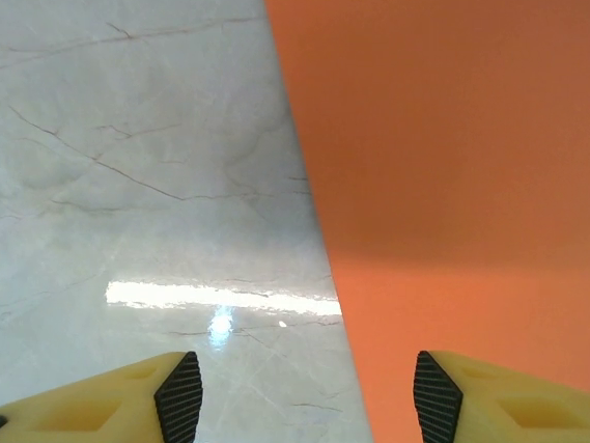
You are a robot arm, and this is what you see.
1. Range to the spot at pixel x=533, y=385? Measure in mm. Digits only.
70
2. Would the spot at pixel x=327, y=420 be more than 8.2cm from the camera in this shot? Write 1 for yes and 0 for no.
1
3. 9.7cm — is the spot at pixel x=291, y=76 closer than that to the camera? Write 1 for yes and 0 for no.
0
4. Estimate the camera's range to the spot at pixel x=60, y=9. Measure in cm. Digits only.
12.0
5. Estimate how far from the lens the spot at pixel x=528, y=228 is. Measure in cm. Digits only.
12.9
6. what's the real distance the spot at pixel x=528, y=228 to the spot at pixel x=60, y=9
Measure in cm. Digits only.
15.9
